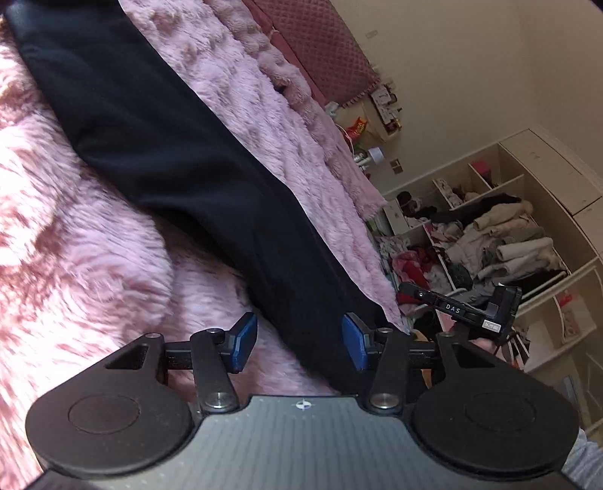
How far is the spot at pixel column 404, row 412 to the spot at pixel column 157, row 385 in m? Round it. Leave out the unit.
0.06

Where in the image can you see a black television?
Not in this picture.

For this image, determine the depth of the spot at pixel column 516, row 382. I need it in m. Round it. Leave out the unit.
0.06

